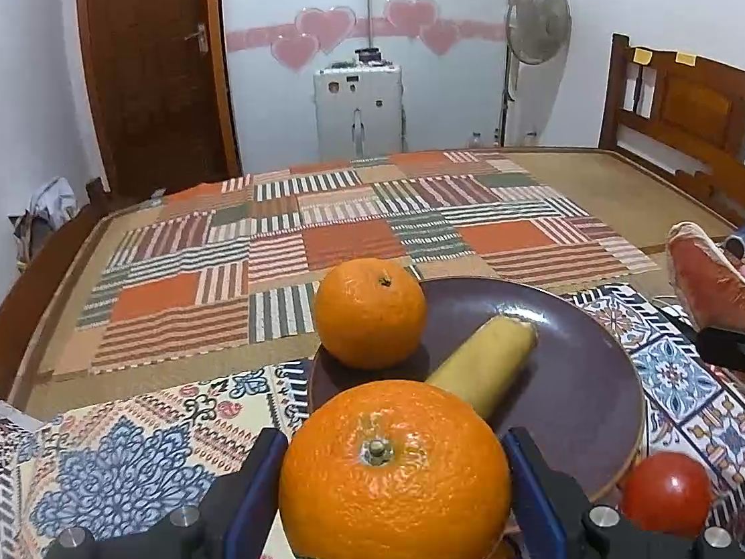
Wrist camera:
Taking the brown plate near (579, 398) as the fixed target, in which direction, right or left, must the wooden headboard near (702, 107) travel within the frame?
Left.
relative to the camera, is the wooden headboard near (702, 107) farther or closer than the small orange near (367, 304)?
Farther.
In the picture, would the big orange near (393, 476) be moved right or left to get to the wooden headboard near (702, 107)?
Right.
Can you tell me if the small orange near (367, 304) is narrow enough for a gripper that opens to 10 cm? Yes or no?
Yes.
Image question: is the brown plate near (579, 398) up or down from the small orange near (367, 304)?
Down.
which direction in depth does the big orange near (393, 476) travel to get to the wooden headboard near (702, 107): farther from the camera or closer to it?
Farther.
